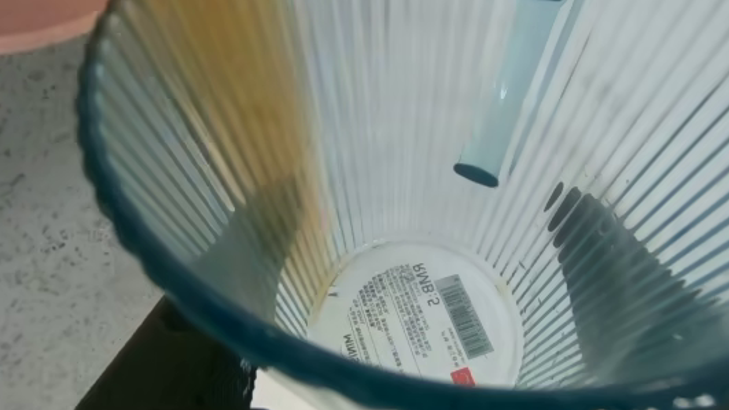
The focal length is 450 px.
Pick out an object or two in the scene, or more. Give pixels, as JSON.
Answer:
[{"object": "ribbed cup", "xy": [398, 173]}]

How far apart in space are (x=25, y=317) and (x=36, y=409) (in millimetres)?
66

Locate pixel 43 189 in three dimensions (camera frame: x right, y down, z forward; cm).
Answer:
(-13.1, -0.6, 18.5)

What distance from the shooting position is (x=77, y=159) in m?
0.196

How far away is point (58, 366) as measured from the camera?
235mm

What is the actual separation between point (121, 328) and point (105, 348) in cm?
1.4

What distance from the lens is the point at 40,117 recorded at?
172 mm

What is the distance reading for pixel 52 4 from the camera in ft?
0.297

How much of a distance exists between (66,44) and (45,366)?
0.160 metres

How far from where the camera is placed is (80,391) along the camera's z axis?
0.861ft

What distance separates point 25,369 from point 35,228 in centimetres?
7.7

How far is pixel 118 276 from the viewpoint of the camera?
25.6cm

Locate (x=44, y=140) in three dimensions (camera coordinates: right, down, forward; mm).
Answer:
(-124, -25, 178)

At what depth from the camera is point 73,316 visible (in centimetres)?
23.2

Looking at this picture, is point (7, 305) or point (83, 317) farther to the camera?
point (83, 317)

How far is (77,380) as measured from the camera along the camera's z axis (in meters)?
0.255
